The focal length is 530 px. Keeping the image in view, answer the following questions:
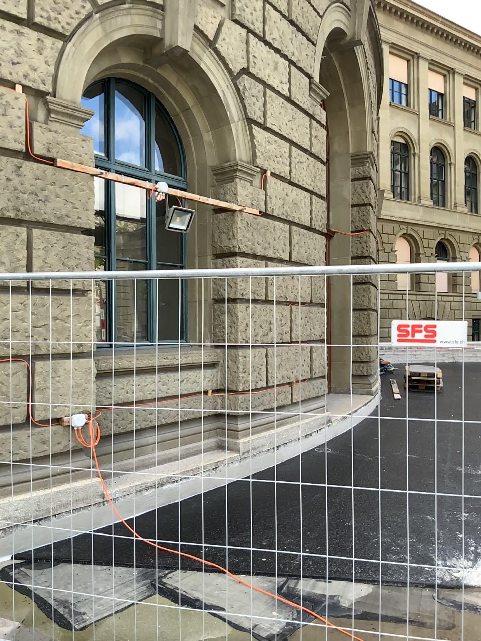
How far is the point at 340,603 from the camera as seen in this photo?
3.20 metres

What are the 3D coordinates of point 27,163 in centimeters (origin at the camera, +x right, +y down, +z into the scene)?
(-160, -117, 399)

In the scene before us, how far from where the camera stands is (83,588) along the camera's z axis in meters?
3.39

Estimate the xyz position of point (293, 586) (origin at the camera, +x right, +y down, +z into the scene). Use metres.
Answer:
(0.32, 1.64, 3.26)

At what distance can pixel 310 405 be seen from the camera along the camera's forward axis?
2.31m

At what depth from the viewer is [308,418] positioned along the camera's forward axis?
7.40 feet

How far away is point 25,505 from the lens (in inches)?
155

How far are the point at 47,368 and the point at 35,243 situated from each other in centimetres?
96

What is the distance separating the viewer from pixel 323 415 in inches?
88.4

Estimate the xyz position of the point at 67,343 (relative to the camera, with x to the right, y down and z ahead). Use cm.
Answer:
(-136, 19, 417)

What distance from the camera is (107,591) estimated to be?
336 cm

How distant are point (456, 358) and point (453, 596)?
70.9 inches

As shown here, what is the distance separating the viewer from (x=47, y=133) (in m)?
4.14

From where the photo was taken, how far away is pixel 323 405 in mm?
2301

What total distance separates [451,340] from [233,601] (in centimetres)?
217
